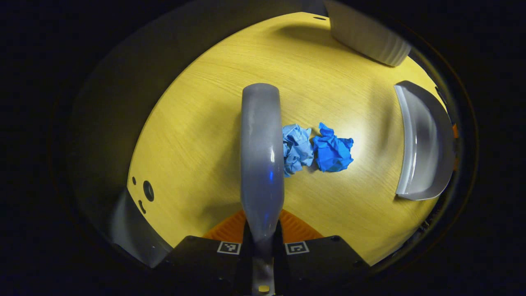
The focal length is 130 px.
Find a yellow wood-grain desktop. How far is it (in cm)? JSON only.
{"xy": [197, 123], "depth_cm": 17.4}
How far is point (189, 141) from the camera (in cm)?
17.3
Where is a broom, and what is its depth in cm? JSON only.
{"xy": [261, 152], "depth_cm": 10.5}
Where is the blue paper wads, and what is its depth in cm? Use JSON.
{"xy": [317, 146], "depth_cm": 12.4}
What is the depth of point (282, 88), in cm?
15.5
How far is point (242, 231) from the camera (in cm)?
8.6
